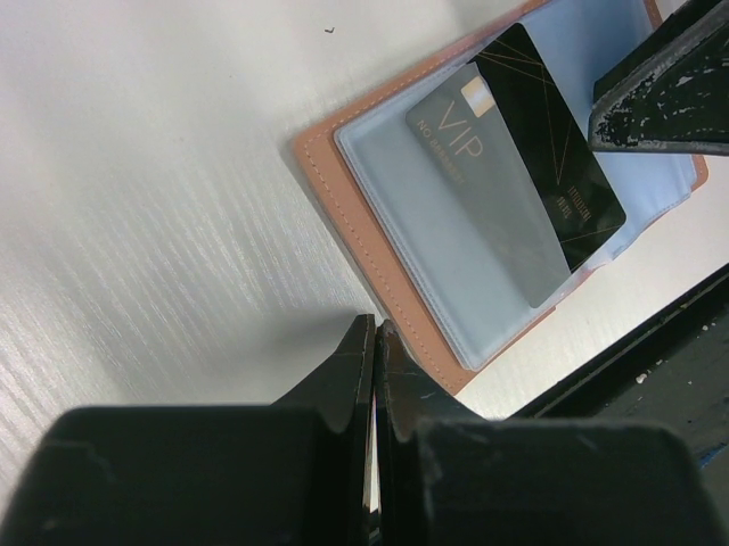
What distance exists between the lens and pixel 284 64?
133 millimetres

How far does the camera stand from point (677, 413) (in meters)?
0.211

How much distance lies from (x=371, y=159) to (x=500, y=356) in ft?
0.300

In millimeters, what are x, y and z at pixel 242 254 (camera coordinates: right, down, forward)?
(-39, -6, 135)

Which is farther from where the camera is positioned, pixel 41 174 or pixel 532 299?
pixel 532 299

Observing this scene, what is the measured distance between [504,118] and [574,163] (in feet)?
0.110

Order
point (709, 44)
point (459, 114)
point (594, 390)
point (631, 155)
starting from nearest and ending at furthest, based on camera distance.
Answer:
1. point (709, 44)
2. point (459, 114)
3. point (631, 155)
4. point (594, 390)

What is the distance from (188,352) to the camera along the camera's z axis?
5.21 inches

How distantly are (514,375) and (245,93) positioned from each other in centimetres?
14.1

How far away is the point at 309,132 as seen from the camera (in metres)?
0.138

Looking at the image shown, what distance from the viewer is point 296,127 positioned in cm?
13.6

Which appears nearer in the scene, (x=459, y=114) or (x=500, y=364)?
(x=459, y=114)

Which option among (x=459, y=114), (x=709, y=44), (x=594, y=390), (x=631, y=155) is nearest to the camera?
(x=709, y=44)

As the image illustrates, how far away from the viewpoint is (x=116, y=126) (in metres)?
0.120

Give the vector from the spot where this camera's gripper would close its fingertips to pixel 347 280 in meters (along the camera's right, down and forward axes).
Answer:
(-0.008, -0.017, -0.002)

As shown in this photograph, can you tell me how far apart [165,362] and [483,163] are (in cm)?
11.9

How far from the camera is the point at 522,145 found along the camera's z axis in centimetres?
15.4

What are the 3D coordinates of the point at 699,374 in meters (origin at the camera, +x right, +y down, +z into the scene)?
(0.161, 0.049, 0.214)

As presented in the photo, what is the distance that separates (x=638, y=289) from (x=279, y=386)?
0.529 feet

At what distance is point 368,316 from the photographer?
0.144 m

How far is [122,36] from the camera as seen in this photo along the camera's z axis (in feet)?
0.386

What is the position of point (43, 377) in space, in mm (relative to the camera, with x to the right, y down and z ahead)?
(-89, 28, 120)

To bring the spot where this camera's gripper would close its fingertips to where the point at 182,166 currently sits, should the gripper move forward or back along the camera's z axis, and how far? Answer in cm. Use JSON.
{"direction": "back", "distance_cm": 2.3}

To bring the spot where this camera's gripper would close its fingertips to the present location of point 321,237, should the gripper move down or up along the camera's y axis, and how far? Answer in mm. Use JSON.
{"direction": "up", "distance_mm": 31}

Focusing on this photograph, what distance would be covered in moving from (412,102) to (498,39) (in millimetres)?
37

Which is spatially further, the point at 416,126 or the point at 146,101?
the point at 416,126

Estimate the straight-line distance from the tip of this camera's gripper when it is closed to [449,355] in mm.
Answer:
30
